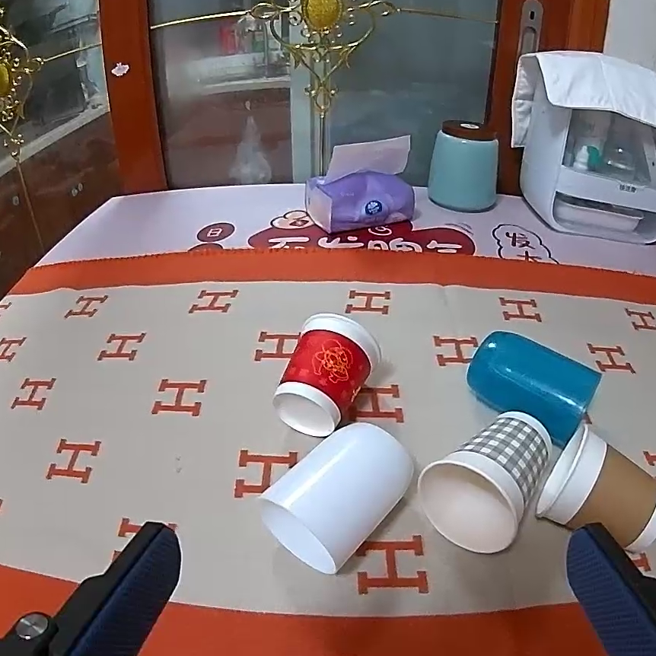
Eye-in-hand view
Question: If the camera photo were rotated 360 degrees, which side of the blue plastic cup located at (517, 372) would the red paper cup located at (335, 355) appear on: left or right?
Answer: left

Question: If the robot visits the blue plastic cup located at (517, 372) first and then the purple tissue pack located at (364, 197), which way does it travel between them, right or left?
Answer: left

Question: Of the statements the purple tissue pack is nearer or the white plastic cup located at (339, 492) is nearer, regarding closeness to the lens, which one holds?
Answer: the white plastic cup is nearer

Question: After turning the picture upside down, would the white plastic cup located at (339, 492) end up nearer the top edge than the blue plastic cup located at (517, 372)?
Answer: yes

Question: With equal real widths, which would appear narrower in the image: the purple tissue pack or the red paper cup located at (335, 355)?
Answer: the purple tissue pack

